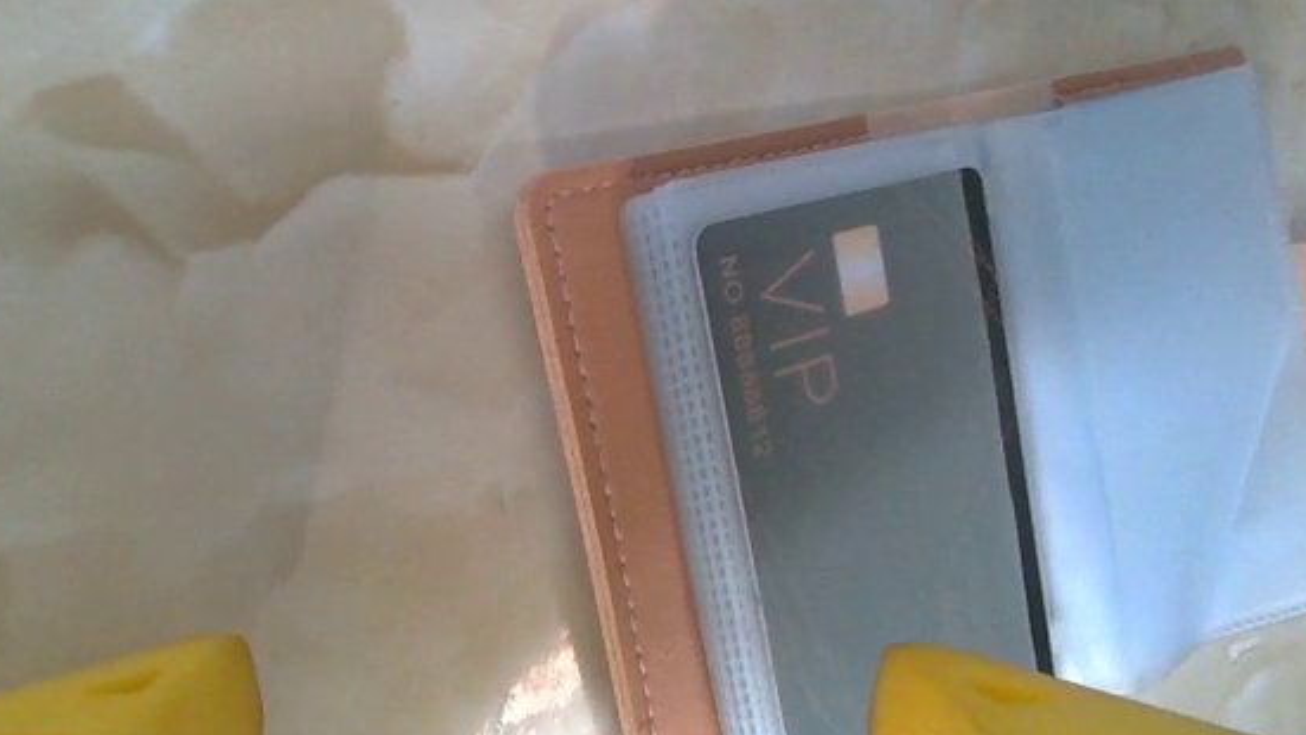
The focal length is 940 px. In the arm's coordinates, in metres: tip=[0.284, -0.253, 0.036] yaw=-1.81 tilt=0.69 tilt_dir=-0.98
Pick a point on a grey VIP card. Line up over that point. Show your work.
Grey VIP card: at (882, 503)
Going straight down, the gripper lands at: (481, 636)
Offset right in the picture ≈ 0.053 m
Offset up in the picture ≈ 0.014 m
Picture right, in the arm's axes = (cos(yaw), sin(yaw)) = (cos(-1.81), sin(-1.81)) = (-0.237, -0.972)
Picture up, in the arm's axes = (-sin(yaw), cos(yaw)) = (0.972, -0.237)
Move = offset right × picture right + offset up × picture up = 0.053 × (-0.237, -0.972) + 0.014 × (0.972, -0.237) = (0.001, -0.055) m
New position = tip + move = (0.284, -0.253) + (0.001, -0.055) = (0.285, -0.308) m
Length of the move = √(0.001² + (-0.055)²) = 0.055 m
Already lined up (within 0.02 m)? 0.055 ≥ 0.02, so no
